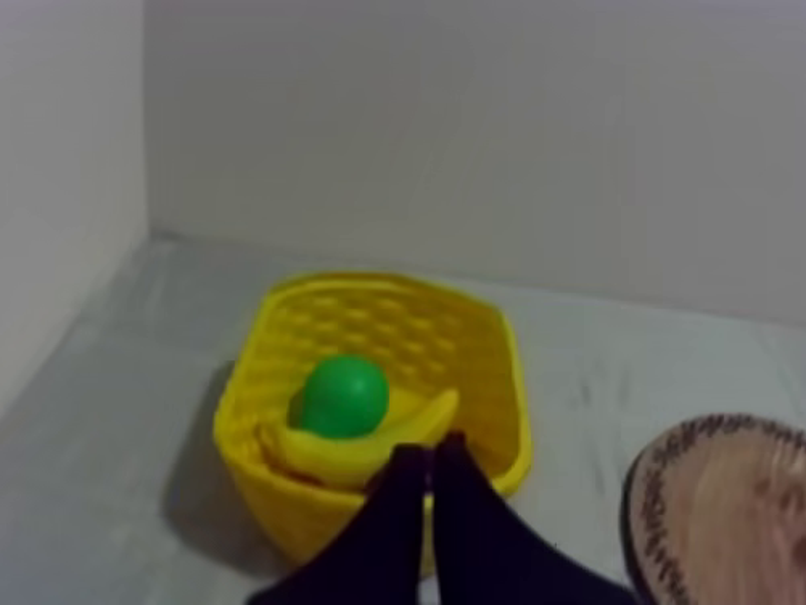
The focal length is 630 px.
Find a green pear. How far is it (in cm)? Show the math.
Location: (340, 395)
Opposite edges: (304, 384), (387, 412)
Apparent size = √((387 - 304)² + (412 - 384)²) = 88 px
True size ≈ 6.5 cm
Depth = focal length × true size / apparent size = 630 × 6.5 / 88 = 46.5 cm
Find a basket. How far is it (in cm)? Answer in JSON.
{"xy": [470, 346], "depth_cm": 49.1}
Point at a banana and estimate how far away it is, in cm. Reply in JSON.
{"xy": [356, 444], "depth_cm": 43.5}
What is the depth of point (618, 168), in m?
0.659
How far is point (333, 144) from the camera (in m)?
0.668
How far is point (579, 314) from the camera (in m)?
0.694
